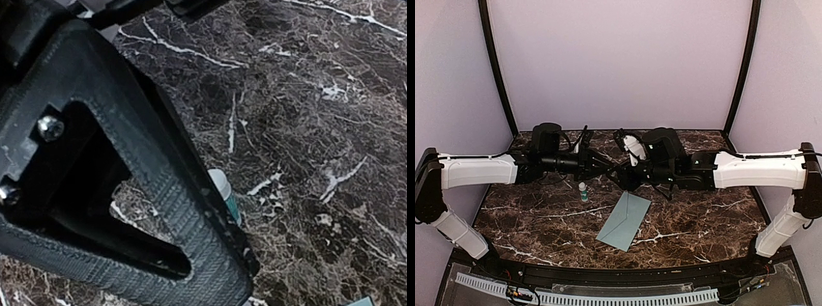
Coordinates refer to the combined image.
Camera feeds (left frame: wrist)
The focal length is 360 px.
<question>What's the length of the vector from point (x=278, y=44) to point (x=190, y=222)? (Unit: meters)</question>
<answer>0.425 m.</answer>
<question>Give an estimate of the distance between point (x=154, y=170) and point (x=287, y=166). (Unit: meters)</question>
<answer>0.292 m.</answer>
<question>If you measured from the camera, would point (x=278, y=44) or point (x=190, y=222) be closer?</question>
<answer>Point (x=190, y=222).</answer>
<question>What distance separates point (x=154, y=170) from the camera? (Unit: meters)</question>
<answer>0.080 m.</answer>
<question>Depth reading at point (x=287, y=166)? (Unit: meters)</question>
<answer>0.356 m.</answer>
